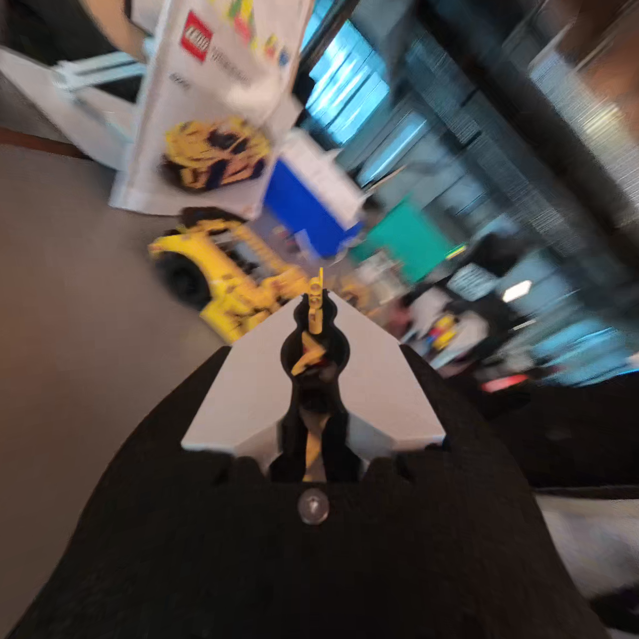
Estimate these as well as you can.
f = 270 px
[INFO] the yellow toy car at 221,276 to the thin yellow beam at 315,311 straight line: 14.1 centimetres
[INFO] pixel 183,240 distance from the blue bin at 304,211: 39.0 centimetres
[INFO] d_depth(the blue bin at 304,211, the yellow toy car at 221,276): 34.0 centimetres
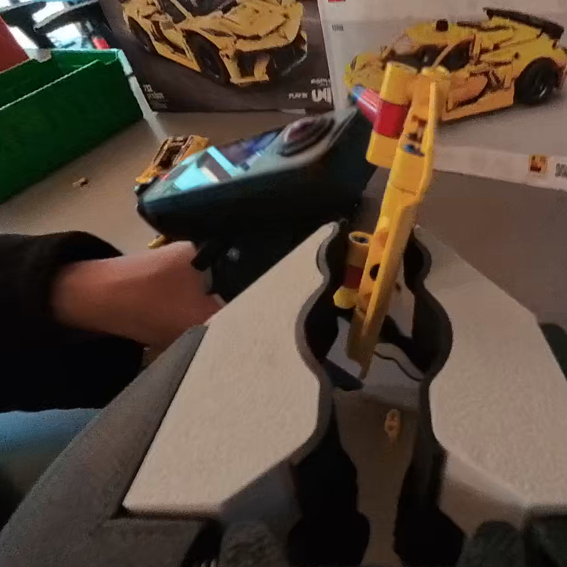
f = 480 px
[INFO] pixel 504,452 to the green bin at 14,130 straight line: 78.6 centimetres
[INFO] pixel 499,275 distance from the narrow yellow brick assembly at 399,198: 27.8 centimetres
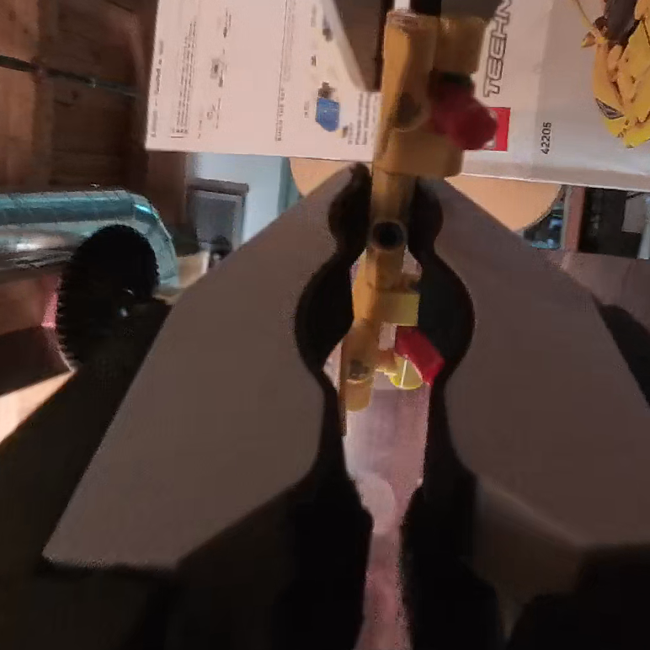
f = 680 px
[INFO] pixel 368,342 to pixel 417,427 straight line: 35.7 centimetres
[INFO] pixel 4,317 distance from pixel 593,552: 313.3 centimetres
